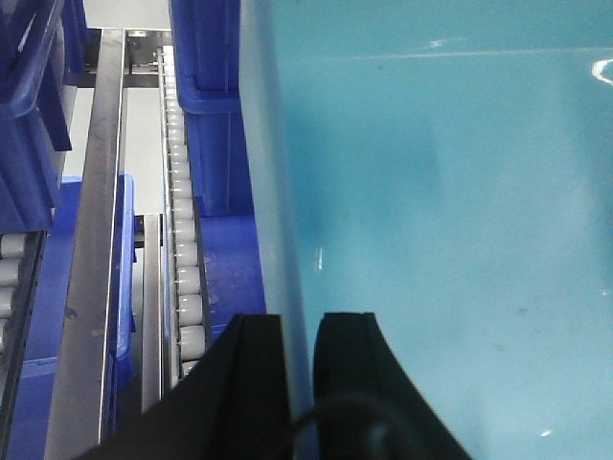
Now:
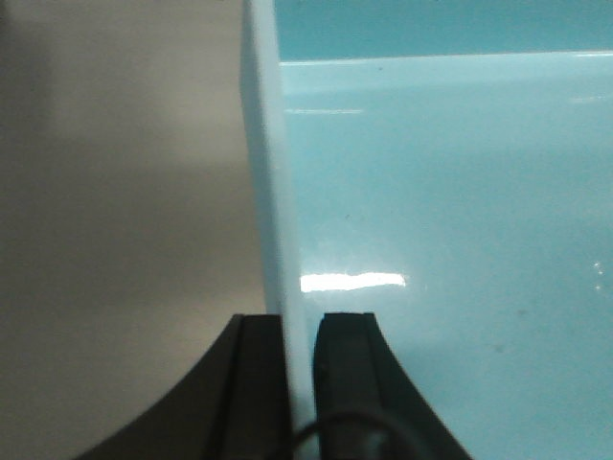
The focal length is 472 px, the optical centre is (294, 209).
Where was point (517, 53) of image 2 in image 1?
[517, 45]
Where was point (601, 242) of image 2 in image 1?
[600, 236]
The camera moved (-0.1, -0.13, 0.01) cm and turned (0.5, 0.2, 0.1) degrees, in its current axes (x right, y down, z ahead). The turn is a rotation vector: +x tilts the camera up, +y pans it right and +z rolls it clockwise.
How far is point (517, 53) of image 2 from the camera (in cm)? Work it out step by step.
Same point in image 1: (517, 45)
Lens distortion: small
Without the rotation = (517, 45) rotated by (-0.5, -0.2, -0.1) degrees = (514, 49)
Shift in y = 49 − 53 = -4 px, too small to triangulate
Estimated depth ≈ 21.8 cm
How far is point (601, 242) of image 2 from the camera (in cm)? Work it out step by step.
Same point in image 1: (600, 236)
Lens distortion: small
Without the rotation = (600, 236) rotated by (-0.5, -0.2, -0.1) degrees = (598, 240)
Shift in x = 598 − 601 = -3 px, too small to triangulate
Estimated depth ≈ 21.1 cm
